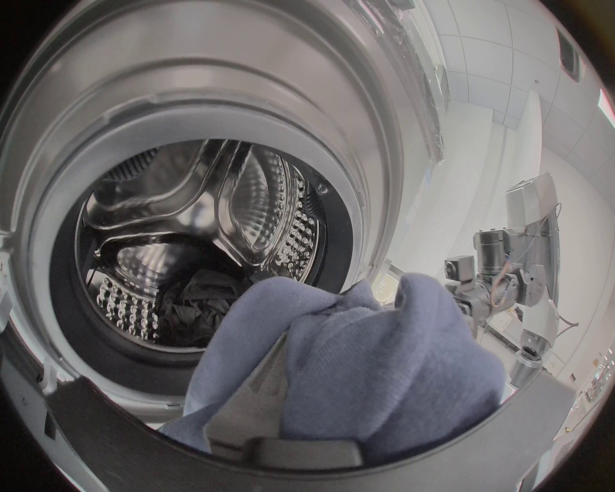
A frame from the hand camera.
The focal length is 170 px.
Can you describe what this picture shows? A wide-angle view shows a bluish cloth held in front of an open washing machine with dark fabric inside, with robotic equipment in a white room to the right.
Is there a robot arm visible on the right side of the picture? Yes, part of a robot arm can be seen on the right.
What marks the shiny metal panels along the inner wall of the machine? Rows of small round dots
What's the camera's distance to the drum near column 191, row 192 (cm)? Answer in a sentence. The drum near column 191, row 192 sits about 27.7 centimeters away.
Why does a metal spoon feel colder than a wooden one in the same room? Metal conducts heat away from your hand faster than wood does.
